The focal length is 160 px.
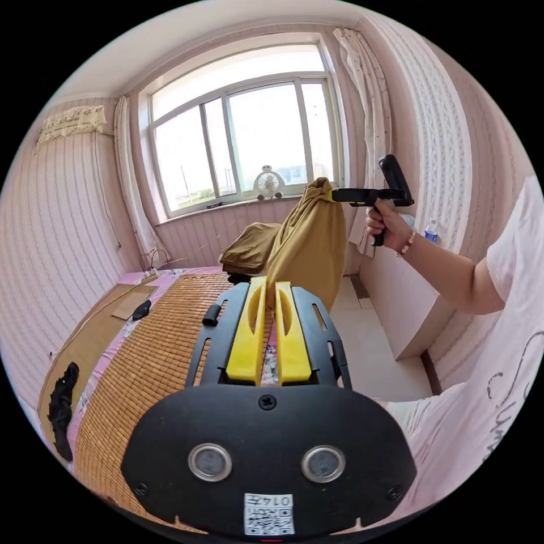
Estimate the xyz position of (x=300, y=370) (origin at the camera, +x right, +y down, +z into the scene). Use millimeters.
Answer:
(12, 41, 63)

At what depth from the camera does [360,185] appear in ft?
4.121

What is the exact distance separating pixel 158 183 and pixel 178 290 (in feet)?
5.661

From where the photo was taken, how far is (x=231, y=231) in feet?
5.920

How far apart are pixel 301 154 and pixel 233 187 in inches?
34.01

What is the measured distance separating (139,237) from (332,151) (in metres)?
2.659

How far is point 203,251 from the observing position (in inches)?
79.46

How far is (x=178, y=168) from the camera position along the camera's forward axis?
1592 millimetres

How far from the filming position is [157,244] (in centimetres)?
196.0

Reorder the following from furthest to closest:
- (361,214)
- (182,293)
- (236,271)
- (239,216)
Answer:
1. (239,216)
2. (361,214)
3. (182,293)
4. (236,271)

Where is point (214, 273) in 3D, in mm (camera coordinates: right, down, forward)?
(-490, -26, 1271)

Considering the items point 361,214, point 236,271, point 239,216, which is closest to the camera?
point 236,271

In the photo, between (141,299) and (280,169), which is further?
(280,169)

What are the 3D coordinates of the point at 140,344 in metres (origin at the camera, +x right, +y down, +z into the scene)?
(-0.811, 0.410, 0.720)

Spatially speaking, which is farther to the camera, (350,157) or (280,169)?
(280,169)

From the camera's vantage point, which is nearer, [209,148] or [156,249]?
[209,148]

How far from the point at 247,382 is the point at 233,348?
18 millimetres

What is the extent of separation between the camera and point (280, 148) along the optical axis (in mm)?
1373

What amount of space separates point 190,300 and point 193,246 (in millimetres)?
1243

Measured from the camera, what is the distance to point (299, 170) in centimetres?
148.0

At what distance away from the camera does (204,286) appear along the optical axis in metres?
1.143

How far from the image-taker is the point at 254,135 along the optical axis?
131.6 centimetres

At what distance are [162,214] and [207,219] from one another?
817 millimetres
